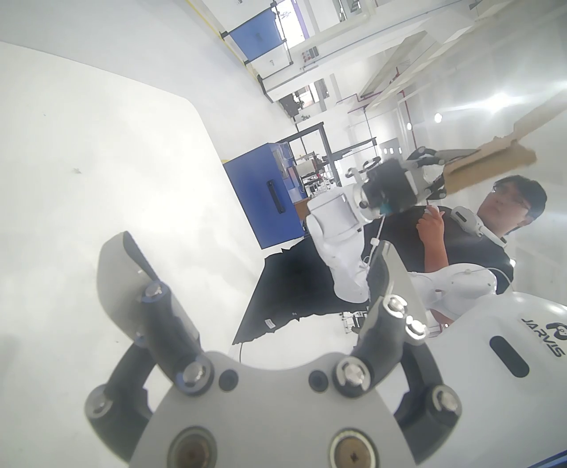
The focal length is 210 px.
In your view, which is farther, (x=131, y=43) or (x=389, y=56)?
(x=389, y=56)

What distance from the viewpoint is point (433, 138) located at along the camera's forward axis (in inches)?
221.87

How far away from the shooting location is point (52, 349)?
0.197 m

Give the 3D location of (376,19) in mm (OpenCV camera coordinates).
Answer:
(2375, -5050, 4590)

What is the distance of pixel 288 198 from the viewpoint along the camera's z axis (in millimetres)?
864

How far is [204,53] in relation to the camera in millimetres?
2823

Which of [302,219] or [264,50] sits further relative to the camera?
[264,50]

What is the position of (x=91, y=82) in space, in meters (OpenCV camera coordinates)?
(-0.309, -0.254, 0.327)

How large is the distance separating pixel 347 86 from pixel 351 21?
6.010ft

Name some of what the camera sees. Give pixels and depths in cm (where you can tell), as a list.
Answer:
- blue cabinet [266, 195]: 86.5 cm
- carton [487, 161]

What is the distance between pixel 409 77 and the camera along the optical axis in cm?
558.8

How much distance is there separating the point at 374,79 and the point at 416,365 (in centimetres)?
846.2

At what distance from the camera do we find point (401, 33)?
4605 mm

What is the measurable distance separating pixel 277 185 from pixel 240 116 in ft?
10.635

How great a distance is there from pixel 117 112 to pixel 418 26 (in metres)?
7.049

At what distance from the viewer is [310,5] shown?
4885mm

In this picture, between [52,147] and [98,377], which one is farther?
[52,147]

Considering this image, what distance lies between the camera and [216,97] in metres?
2.749
